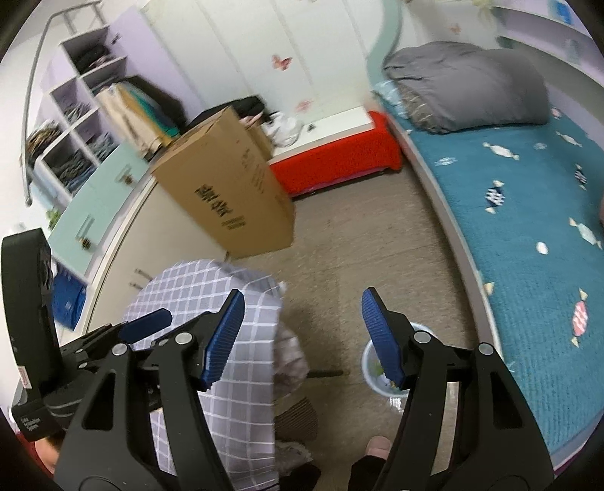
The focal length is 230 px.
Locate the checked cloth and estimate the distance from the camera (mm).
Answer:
(227, 382), 302 mm

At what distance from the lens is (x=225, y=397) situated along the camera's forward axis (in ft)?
0.93

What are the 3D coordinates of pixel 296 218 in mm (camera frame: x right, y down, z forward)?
(-47, -96, 1557)

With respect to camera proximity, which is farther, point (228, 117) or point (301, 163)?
point (301, 163)

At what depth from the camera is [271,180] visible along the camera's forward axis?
1338 mm

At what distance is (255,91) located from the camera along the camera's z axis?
133.3cm

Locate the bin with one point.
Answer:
[372,368]

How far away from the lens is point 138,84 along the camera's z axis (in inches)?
38.34

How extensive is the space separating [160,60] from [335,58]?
45.94 inches

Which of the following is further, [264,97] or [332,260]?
[264,97]

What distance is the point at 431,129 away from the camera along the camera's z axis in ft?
2.79

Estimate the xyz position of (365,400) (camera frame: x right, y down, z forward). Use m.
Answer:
(0.246, 0.671, 0.728)

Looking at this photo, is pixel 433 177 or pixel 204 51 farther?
pixel 204 51

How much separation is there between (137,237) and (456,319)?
1.46 m

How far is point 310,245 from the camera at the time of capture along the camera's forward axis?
1365 mm

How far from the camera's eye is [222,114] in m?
0.98

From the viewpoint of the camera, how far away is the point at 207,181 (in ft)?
3.44

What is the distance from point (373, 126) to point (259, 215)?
82.8cm

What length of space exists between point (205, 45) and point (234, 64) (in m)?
0.26
